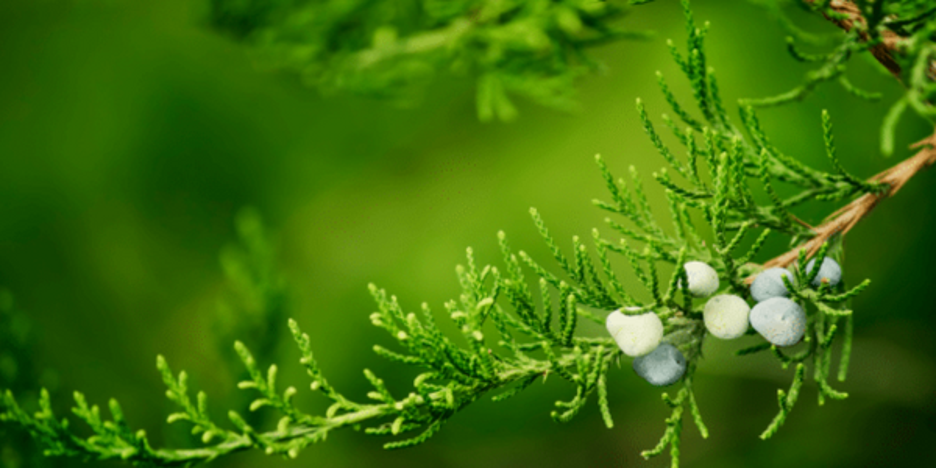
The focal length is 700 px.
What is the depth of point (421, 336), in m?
0.076
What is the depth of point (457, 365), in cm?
7.6
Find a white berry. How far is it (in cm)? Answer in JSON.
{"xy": [635, 331], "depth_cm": 7.2}
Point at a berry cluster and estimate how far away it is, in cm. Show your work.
Position in the image: (718, 317)
Endpoints: (621, 348), (840, 280)
Apparent span = √((840 − 621)² + (348 − 280)²) = 229 px
True span ≈ 2.4 cm
Distance = focal length × true span / apparent span = 700 × 2.4 / 229 = 7.3 cm
